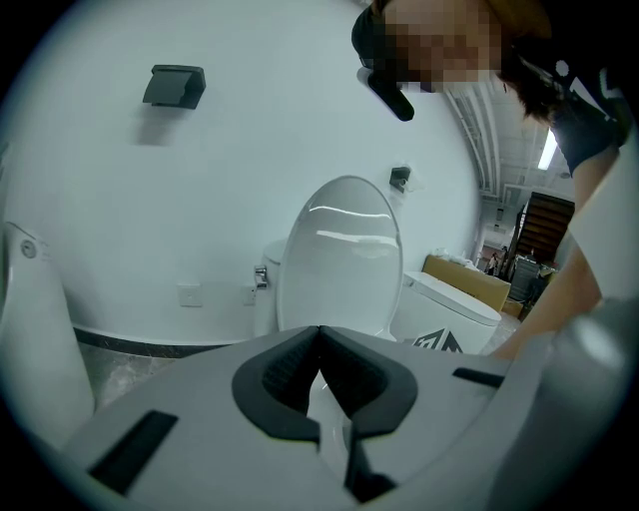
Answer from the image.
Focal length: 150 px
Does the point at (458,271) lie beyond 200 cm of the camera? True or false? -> false
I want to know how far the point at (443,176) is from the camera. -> 117.3 cm
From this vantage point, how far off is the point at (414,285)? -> 89.4 cm
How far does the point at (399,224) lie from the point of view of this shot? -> 97.7 cm
